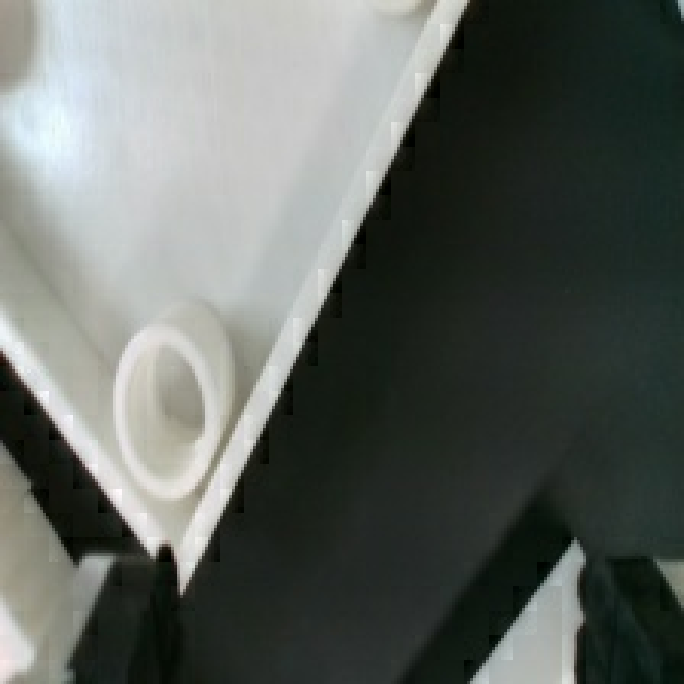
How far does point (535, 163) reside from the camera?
6.67 inches

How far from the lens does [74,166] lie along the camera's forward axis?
17.1 centimetres

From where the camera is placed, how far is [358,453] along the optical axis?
18.2cm

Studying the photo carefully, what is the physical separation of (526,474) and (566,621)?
38 mm

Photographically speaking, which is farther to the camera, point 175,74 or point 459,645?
point 459,645

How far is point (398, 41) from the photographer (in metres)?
0.16

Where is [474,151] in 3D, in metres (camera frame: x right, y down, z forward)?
(0.045, -0.037, 0.169)

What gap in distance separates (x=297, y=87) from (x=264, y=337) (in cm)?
5.2

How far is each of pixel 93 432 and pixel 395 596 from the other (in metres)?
0.11

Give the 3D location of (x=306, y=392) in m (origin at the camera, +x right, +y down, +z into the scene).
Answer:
(-0.015, 0.012, 0.179)

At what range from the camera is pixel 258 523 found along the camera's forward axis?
0.18 meters

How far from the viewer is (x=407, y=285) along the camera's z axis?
0.572 feet

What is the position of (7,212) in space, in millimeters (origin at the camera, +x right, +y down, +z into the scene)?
(-122, -25, 174)

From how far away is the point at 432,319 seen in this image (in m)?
0.18

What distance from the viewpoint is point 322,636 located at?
19.0cm

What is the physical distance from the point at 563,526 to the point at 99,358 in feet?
0.58

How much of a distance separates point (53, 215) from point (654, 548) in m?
0.23

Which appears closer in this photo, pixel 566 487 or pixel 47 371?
pixel 47 371

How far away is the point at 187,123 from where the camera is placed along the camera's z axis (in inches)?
6.64

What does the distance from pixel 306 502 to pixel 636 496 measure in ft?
0.41
